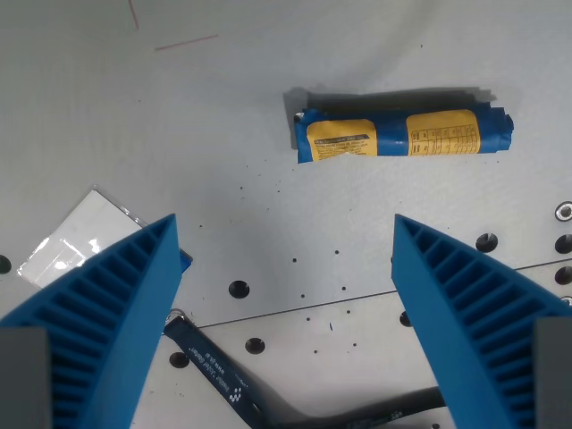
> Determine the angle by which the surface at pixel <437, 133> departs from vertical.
65 degrees
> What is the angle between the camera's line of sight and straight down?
24 degrees
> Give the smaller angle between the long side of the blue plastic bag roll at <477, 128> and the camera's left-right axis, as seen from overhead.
5 degrees
